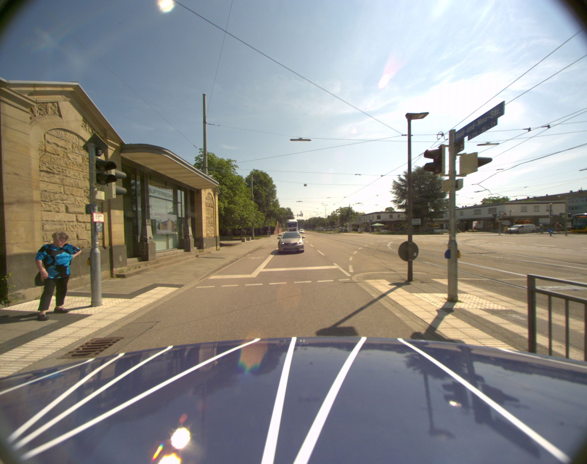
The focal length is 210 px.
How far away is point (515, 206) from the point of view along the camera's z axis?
48.7 metres

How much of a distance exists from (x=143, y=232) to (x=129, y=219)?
5.08 feet

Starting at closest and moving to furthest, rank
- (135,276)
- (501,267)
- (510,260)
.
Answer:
(135,276) < (501,267) < (510,260)

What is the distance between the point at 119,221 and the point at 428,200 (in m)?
60.5

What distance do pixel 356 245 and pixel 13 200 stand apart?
19399mm

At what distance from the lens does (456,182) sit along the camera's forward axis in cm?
397

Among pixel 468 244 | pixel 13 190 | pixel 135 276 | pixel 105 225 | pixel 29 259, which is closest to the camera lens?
pixel 29 259

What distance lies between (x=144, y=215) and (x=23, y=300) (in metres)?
5.97

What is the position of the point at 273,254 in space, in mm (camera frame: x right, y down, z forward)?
(-1501, 1429, 14594)

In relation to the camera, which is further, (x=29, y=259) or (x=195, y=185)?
(x=195, y=185)

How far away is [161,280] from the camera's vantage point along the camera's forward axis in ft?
22.5

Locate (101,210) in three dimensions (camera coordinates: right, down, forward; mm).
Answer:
(-5815, -723, 6216)

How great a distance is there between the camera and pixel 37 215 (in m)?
4.71

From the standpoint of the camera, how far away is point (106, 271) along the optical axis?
20.6 ft

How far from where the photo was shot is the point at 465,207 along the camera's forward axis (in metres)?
60.0

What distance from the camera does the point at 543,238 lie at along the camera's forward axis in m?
24.0

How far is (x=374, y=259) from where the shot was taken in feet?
35.9

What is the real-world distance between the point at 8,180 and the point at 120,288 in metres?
3.30

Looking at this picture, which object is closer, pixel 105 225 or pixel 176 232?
pixel 105 225

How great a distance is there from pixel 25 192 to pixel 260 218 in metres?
28.8

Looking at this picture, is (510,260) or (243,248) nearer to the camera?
(510,260)

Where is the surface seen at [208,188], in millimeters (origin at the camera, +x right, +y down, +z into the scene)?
(-5330, -2810, 12779)

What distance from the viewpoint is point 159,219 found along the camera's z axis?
9815 mm
